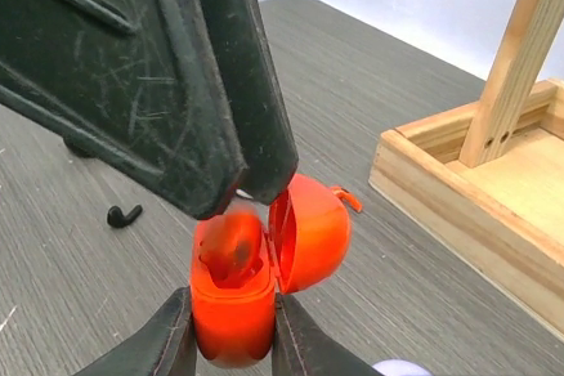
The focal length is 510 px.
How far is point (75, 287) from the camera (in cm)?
35.0
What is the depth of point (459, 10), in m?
0.639
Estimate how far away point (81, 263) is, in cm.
36.7
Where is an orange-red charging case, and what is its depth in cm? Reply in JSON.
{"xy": [244, 260], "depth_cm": 11.6}
